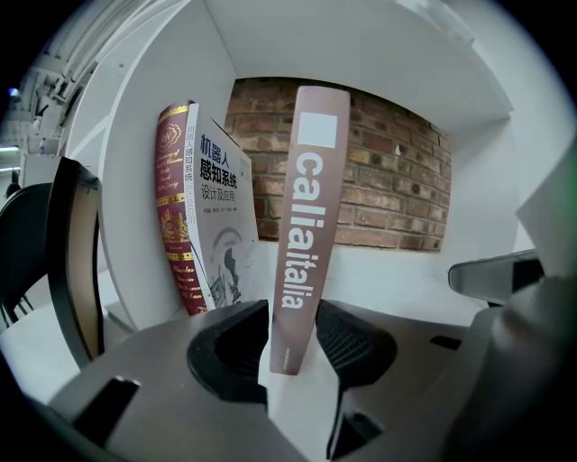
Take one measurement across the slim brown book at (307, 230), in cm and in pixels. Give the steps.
Physical span ≈ 3.0 cm
Edge pixels: (281, 228), (335, 234)
Span in pixels = √((335 − 281)² + (234 − 228)²) = 54 px
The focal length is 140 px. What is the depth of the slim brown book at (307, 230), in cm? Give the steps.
Distance from the camera = focal length × physical span ÷ span in pixels = 140 × 3.0 ÷ 54 = 7.8 cm
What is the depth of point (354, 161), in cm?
33.8
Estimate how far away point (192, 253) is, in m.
0.11
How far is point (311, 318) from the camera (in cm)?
8.5
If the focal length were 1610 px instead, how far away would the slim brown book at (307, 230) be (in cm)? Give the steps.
Distance from the camera = focal length × physical span ÷ span in pixels = 1610 × 3.0 ÷ 54 = 89.4 cm
